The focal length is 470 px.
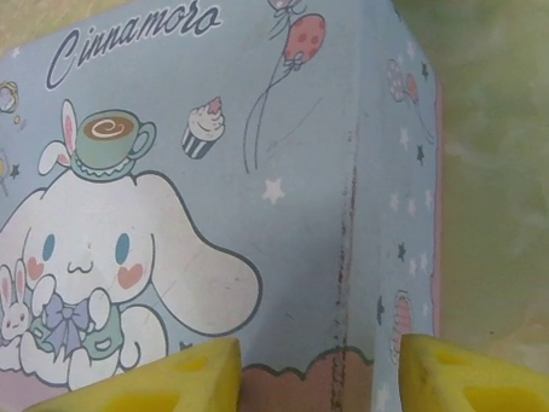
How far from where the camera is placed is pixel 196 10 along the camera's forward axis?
0.14 m

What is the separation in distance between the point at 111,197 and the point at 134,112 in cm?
2.5

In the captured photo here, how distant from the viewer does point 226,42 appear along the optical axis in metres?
0.12

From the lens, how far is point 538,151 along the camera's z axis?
5.62 inches

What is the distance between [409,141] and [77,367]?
0.11 metres

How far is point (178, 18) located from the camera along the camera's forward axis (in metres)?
0.14

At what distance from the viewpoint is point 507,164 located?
14.7cm

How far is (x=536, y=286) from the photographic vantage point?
135mm

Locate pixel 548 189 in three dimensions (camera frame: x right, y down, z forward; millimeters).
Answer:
(85, -5, 139)

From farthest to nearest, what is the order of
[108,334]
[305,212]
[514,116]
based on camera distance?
[514,116], [108,334], [305,212]

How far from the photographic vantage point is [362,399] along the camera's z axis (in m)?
0.09

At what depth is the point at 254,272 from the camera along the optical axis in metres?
0.10

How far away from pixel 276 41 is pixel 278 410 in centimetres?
8.2

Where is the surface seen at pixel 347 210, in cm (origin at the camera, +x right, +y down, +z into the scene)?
(1.5, 0.1, 9.3)

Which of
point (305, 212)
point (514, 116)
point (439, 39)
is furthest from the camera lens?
point (439, 39)

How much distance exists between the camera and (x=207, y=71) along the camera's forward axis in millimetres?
125

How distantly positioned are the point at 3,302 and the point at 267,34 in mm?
118

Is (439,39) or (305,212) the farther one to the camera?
(439,39)

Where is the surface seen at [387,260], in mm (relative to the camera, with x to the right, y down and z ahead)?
(27, 13, 111)

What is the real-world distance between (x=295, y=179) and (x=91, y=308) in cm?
6.9

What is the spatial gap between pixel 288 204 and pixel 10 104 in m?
0.14

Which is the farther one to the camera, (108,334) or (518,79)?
(518,79)

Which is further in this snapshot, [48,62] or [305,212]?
[48,62]
